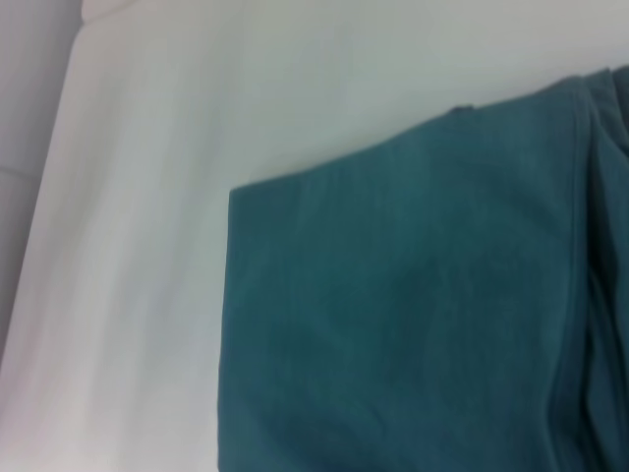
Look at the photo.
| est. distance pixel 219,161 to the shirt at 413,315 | 24.4 cm. |
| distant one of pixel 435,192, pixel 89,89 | Pixel 89,89. |
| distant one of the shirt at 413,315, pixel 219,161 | Pixel 219,161. |
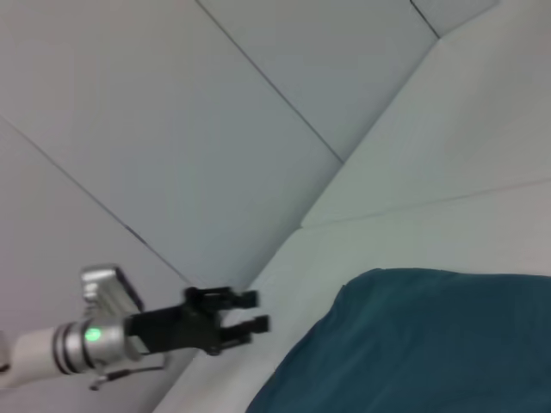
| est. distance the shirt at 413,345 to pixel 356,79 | 75.7 cm. |
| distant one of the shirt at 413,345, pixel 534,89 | Pixel 534,89. |
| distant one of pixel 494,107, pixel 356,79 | Pixel 356,79. |
